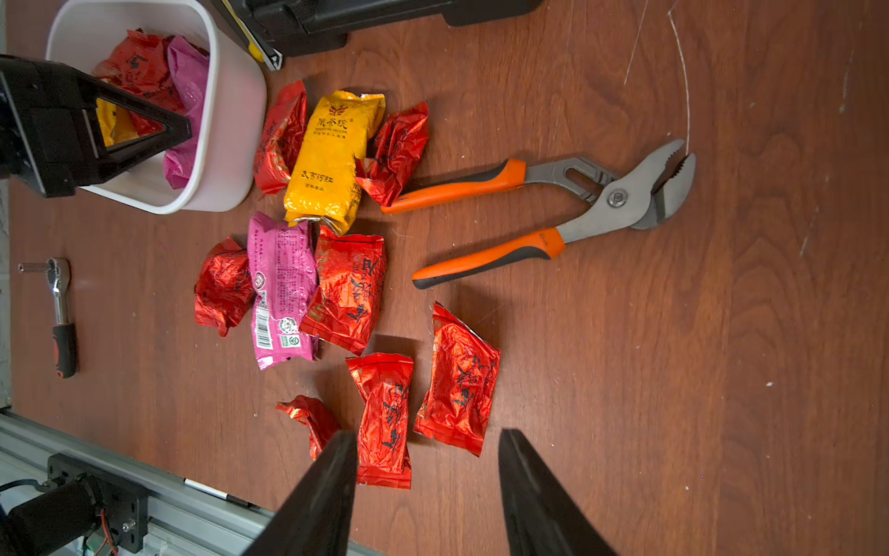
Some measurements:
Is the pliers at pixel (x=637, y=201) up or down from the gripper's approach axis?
up
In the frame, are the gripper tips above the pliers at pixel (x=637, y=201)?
no
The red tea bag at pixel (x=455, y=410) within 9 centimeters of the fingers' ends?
no
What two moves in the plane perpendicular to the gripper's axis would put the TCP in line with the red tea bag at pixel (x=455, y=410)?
right: 1.7 centimeters, down: 9.8 centimeters
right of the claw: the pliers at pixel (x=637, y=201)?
yes
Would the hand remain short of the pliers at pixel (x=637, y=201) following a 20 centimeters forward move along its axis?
no
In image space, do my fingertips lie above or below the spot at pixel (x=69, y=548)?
above
